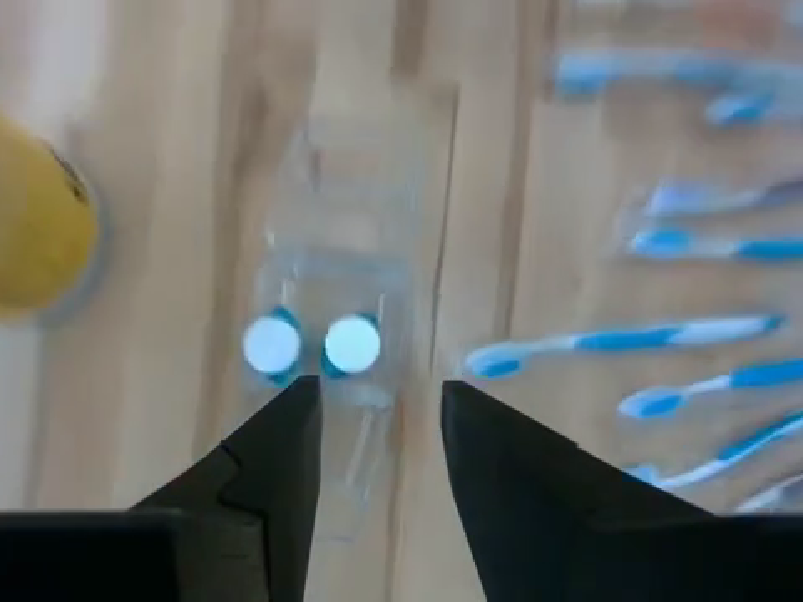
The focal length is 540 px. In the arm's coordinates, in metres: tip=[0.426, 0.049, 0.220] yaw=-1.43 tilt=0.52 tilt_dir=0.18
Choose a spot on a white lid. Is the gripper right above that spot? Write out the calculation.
White lid: pixel (352, 341)
Spot straight below the gripper: (360, 395)
Gap right in the image ≈ -0.005 m
Gap up in the image ≈ 0.023 m
Image right, in the arm's axes = (cos(yaw), sin(yaw)) = (cos(-1.43), sin(-1.43)) = (0.140, -0.990)
Image up, in the arm's axes = (-sin(yaw), cos(yaw)) = (0.990, 0.140)
Move = gap right × image right + gap up × image up = -0.005 × (0.140, -0.990) + 0.023 × (0.990, 0.140) = (0.022, 0.008) m
New position = tip + move = (0.426, 0.049) + (0.022, 0.008) = (0.448, 0.057) m
Length of the move = √(0.022² + 0.008²) = 0.023 m
Lined up (within 0.02 m)? 0.023 ≥ 0.02, so no
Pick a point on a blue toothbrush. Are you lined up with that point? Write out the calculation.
Blue toothbrush: pixel (793, 423)
Spot straight below the gripper: (360, 395)
Gap right in the image ≈ 0.250 m
Gap up in the image ≈ -0.017 m
Image right, in the arm's axes = (cos(yaw), sin(yaw)) = (cos(-1.43), sin(-1.43)) = (0.140, -0.990)
Image up, in the arm's axes = (-sin(yaw), cos(yaw)) = (0.990, 0.140)
Move = gap right × image right + gap up × image up = 0.250 × (0.140, -0.990) + (-0.017) × (0.990, 0.140) = (0.018, -0.250) m
New position = tip + move = (0.426, 0.049) + (0.018, -0.250) = (0.444, -0.201) m
Length of the move = √(0.018² + (-0.250)²) = 0.251 m
Lined up (within 0.02 m)? 0.251 ≥ 0.02, so no
